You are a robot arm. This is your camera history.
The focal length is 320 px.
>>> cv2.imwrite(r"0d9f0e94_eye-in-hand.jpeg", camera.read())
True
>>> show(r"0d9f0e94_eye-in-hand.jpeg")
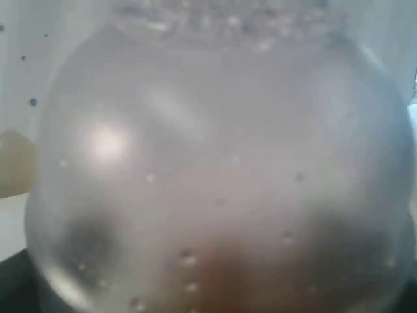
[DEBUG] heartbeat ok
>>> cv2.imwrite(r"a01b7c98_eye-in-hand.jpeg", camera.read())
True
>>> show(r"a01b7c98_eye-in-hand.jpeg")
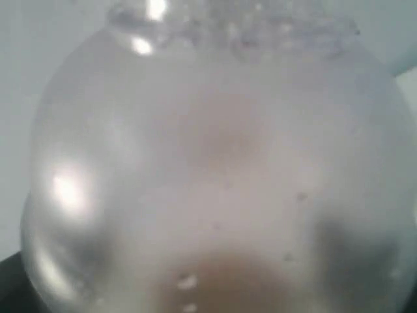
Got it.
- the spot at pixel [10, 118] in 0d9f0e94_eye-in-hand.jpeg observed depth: 0.478 m
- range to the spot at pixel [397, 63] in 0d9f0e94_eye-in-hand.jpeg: 0.660 m
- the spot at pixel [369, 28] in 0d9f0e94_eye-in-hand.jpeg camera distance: 0.597 m
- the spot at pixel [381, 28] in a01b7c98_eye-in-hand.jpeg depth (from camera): 0.467 m
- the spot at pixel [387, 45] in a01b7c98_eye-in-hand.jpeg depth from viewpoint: 0.484 m
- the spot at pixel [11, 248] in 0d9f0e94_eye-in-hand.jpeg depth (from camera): 0.421 m
